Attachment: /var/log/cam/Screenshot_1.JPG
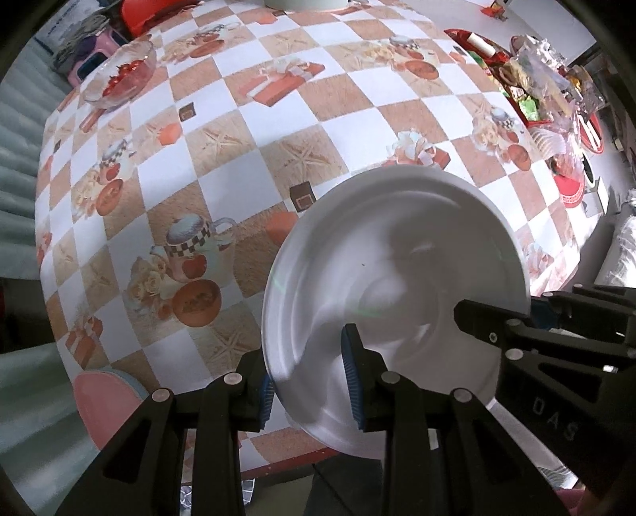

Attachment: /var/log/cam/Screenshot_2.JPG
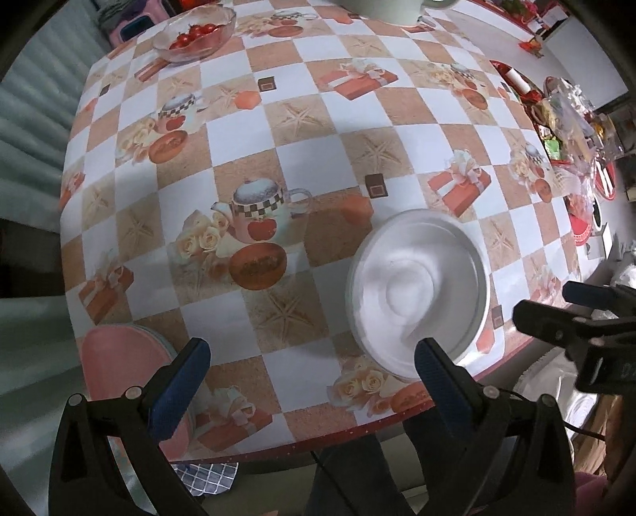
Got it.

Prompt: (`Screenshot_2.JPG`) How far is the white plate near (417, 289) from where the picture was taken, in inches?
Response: 8.3 inches

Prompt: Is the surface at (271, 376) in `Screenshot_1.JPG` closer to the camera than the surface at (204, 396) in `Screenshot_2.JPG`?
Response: yes

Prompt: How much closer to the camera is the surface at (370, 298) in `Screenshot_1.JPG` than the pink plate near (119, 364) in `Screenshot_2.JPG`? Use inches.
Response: 2.5 inches

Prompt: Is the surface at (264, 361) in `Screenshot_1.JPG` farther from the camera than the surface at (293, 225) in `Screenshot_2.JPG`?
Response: no

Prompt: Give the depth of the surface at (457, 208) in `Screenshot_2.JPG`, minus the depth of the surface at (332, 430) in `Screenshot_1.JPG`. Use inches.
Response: 5.3 inches

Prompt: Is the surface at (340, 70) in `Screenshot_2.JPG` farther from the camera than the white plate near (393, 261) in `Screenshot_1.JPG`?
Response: yes

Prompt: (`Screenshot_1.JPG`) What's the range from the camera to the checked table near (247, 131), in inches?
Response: 8.0 inches

